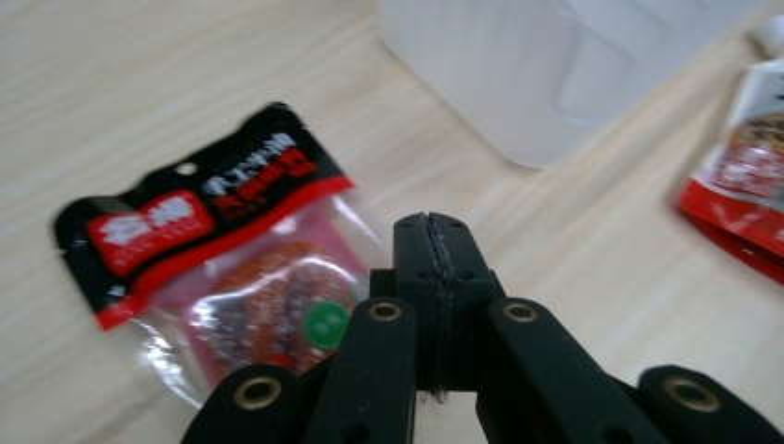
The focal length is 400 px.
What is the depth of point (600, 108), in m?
0.16
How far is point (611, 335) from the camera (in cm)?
17.1
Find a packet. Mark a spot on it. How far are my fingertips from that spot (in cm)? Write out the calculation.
Where the fingertips would meet: pixel (428, 245), depth ~ 11.2 cm
Packet: pixel (220, 258), depth ~ 17.1 cm
Ahead = object depth - fingertip depth = 17.1 - 11.2 = 5.9 cm
Right of the fingertips ~ -8.3 cm
Down from the fingertips ~ 0.9 cm
Total distance = sqrt(ahead**2 + right**2 + down**2) = sqrt(5.9**2 + (-8.3)**2 + 0.9**2) = 10.2 cm
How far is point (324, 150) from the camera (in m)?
0.19
